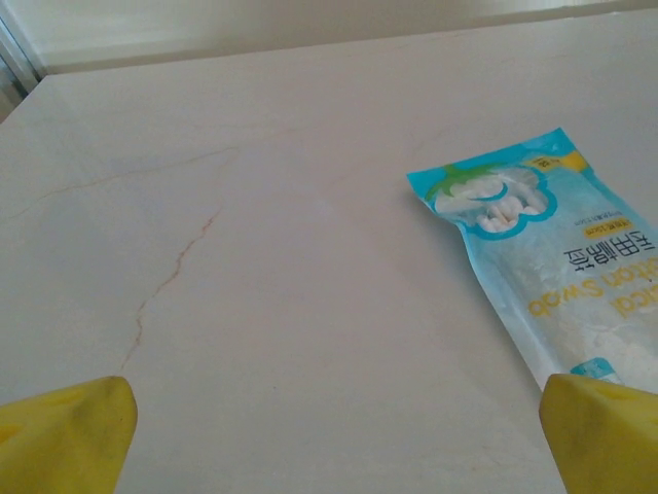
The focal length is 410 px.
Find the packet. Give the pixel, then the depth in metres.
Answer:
[555, 278], 0.167 metres

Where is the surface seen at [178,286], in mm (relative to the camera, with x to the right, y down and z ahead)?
(-76, 20, 203)

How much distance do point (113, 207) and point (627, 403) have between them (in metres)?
0.26

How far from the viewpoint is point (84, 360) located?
181 mm

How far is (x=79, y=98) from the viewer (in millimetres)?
351

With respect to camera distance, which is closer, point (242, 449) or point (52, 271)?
point (242, 449)

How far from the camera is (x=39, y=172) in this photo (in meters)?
0.28

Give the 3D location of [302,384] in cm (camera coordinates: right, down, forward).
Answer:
(-1.1, 5.6, 16.4)

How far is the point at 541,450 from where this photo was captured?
0.14 m

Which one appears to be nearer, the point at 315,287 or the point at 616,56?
the point at 315,287

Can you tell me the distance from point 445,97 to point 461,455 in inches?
9.42

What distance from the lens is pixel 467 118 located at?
0.27 m

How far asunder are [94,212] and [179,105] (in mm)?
122

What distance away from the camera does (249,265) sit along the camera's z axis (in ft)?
0.68

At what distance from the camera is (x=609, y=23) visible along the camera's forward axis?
1.129ft

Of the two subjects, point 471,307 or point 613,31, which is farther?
point 613,31

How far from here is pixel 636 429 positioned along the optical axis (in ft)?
0.22

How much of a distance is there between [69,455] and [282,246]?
0.482 feet
